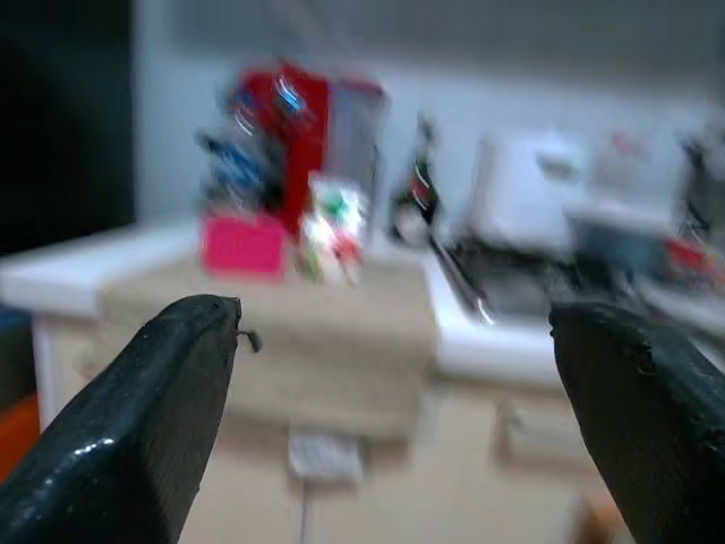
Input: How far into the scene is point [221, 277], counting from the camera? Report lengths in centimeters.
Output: 47.3
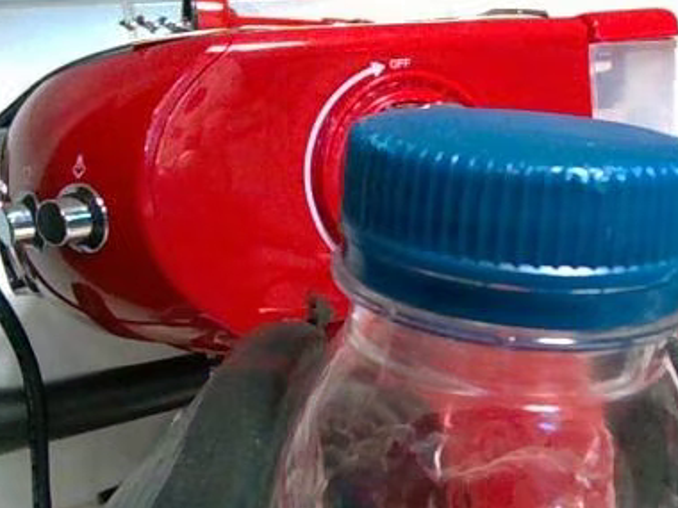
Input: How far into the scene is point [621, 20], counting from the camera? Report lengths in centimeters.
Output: 28.1
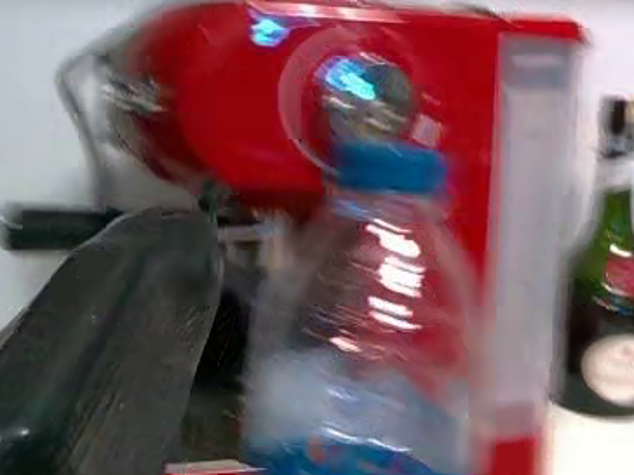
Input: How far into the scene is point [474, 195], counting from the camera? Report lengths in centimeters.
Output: 35.1
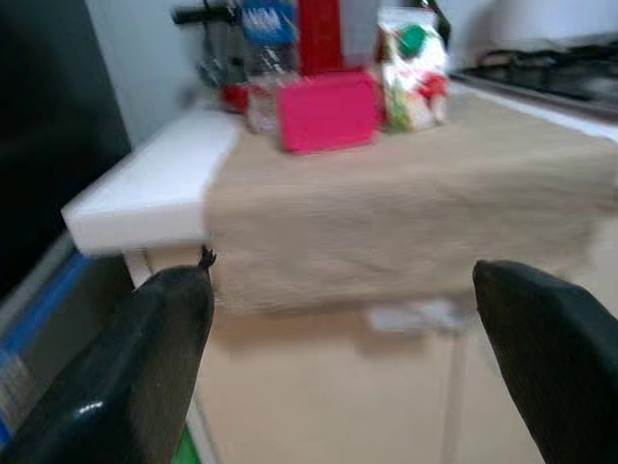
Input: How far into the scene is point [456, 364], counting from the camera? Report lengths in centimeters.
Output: 43.6
